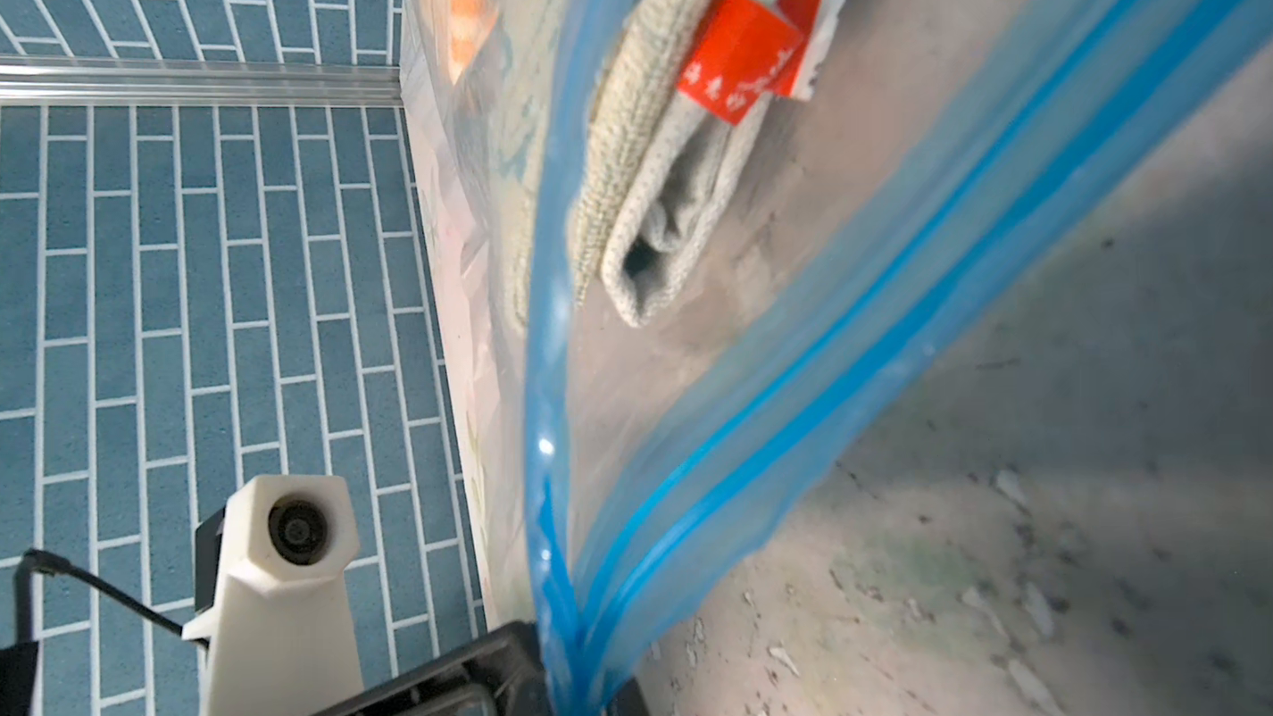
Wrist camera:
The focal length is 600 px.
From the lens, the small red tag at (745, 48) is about 9.0 cm away.
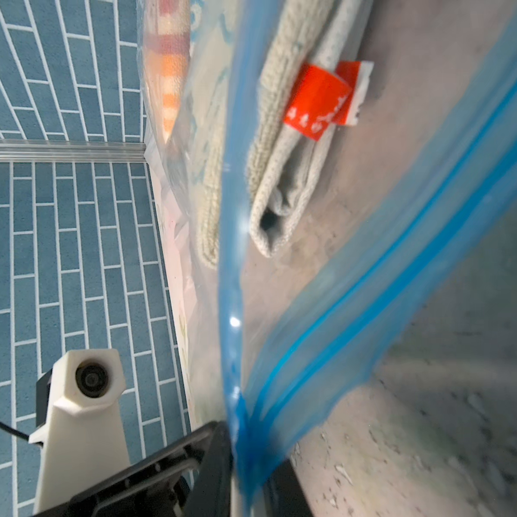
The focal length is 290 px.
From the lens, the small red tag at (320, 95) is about 8.1 cm away.
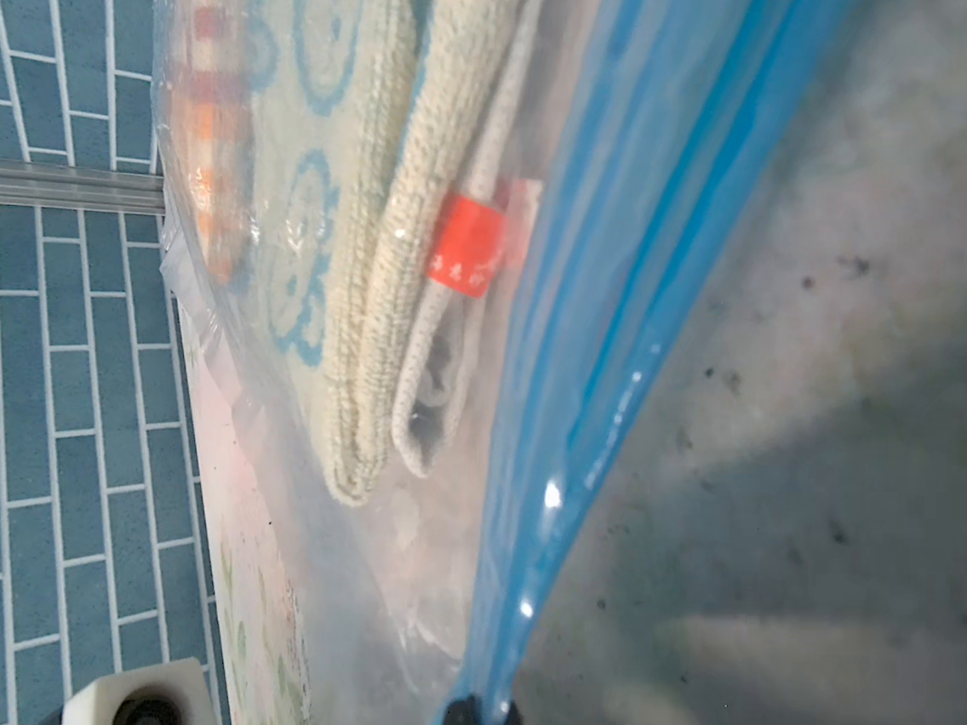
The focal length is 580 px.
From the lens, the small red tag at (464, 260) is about 11.5 cm away.
